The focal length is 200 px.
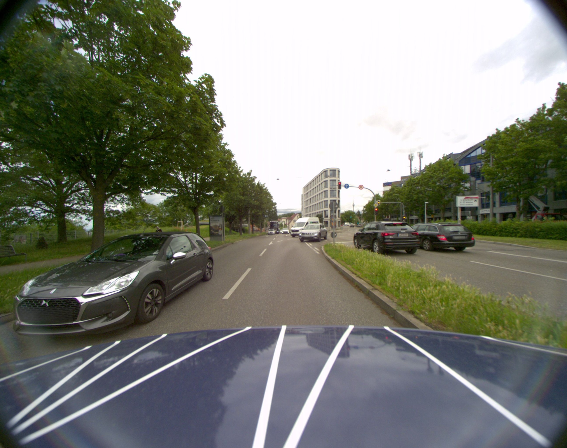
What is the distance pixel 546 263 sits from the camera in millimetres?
7340

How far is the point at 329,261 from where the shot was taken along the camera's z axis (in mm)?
8261

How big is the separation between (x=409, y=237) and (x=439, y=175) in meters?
37.6

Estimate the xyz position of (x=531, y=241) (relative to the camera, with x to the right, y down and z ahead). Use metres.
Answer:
(16.71, 1.02, 13.48)

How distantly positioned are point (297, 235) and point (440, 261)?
19897 millimetres

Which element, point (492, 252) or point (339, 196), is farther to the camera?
point (339, 196)

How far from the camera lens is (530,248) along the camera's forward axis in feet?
35.2

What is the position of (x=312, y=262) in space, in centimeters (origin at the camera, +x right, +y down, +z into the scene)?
(120, 158, 865)

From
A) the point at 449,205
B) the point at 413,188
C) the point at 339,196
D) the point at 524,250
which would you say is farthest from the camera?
the point at 339,196

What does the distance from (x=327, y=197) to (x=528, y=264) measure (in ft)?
204

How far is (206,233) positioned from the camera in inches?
1193

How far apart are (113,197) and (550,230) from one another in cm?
2626

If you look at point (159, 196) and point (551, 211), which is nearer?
point (159, 196)

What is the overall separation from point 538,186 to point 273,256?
28.2 metres

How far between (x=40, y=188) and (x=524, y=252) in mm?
27744

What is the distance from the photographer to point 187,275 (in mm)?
4567

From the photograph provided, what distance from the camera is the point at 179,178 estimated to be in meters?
15.1

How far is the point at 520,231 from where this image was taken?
1658cm

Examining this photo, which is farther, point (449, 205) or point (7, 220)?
point (449, 205)

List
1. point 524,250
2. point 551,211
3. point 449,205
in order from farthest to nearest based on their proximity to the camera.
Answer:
point 449,205 > point 551,211 > point 524,250

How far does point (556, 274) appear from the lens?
19.3 ft

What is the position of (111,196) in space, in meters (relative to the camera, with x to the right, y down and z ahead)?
(-6.36, -1.11, 7.33)

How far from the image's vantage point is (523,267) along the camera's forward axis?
267 inches
